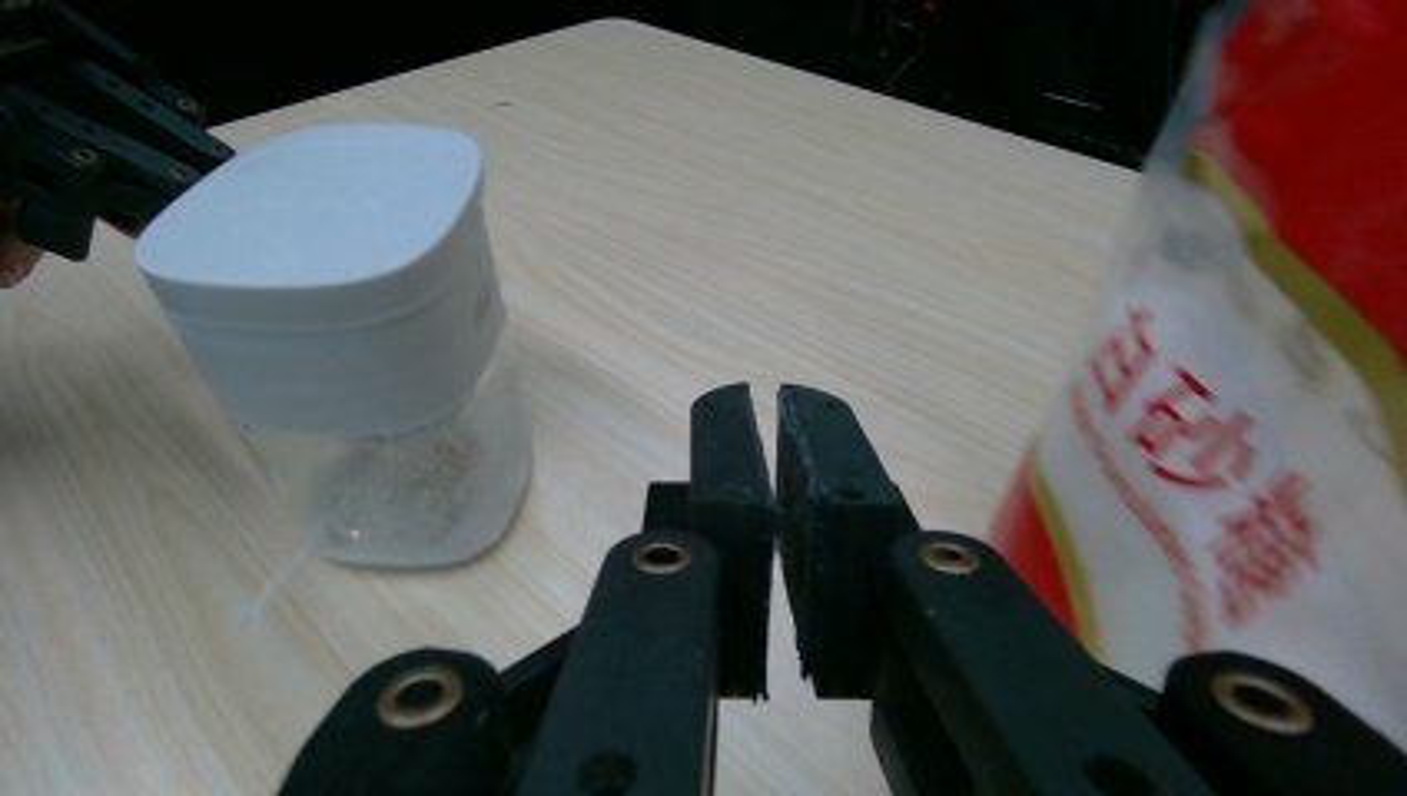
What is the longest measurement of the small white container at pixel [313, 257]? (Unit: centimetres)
The real-world length of the small white container at pixel [313, 257] comes to approximately 13.7 centimetres.
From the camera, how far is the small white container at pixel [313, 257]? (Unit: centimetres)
The range from the camera to the small white container at pixel [313, 257] is 17.2 centimetres.
